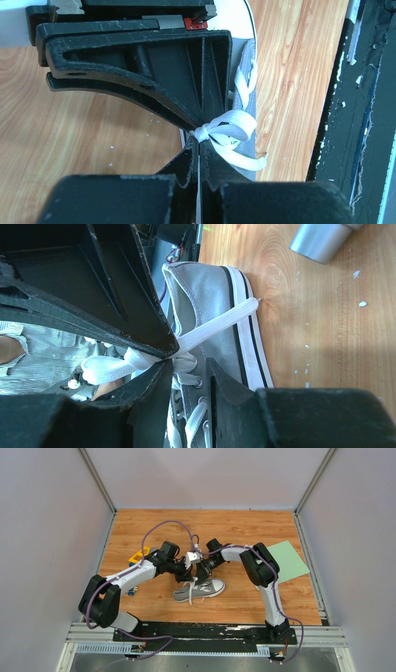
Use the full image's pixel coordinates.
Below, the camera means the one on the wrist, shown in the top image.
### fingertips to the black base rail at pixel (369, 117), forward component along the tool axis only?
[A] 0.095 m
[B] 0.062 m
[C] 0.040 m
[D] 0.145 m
A

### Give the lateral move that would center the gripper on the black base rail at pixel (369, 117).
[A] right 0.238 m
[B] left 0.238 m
A

